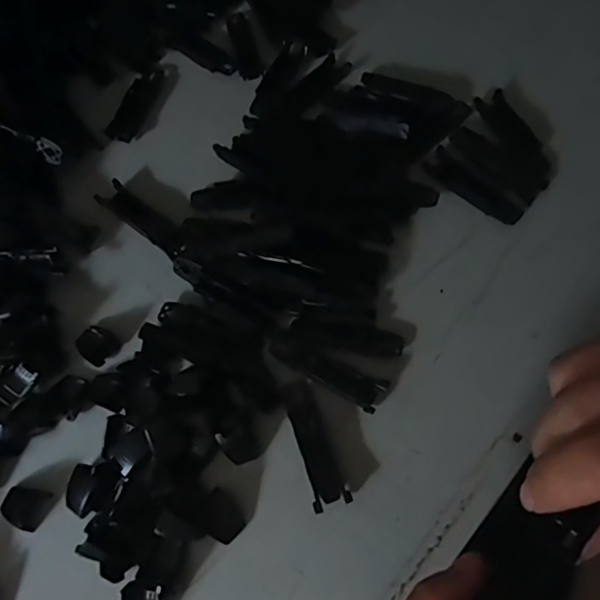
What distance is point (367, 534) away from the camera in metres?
0.266

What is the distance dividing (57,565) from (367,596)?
0.147 m

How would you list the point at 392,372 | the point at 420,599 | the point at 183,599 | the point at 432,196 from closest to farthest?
the point at 420,599 < the point at 183,599 < the point at 392,372 < the point at 432,196

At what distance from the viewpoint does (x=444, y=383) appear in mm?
294

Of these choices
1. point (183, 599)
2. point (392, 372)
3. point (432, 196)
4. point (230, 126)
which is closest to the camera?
point (183, 599)

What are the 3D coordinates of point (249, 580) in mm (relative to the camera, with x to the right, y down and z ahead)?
(-24, 130, 261)

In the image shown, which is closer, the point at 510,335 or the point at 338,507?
the point at 338,507

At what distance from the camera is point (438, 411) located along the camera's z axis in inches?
11.36

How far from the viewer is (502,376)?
0.293 meters

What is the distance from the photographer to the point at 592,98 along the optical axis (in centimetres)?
74.4

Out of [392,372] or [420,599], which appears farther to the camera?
[392,372]

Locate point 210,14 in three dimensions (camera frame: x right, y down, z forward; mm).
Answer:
(-66, -212, 417)

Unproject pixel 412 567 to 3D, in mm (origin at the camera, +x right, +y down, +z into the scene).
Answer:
(52, 123, 259)

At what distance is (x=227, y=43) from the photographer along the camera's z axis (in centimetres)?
40.3

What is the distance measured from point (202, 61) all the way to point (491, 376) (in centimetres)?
29.0

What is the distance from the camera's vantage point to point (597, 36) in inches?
27.79

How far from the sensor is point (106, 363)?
309 mm

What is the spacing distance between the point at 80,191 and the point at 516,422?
0.292 meters

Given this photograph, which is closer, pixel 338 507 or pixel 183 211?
pixel 338 507

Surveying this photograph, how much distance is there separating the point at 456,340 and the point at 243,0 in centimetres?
30.1

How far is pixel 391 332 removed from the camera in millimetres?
302

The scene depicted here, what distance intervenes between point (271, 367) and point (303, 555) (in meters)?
0.093

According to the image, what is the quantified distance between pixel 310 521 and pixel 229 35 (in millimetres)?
335
